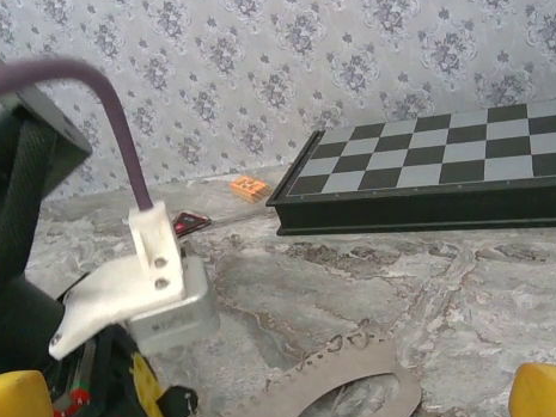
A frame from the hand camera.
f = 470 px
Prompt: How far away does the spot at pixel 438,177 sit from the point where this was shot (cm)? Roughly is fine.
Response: 45 cm

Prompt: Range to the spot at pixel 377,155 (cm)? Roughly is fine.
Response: 53 cm

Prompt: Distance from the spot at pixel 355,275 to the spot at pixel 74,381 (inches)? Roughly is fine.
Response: 11 in

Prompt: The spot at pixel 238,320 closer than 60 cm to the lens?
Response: Yes

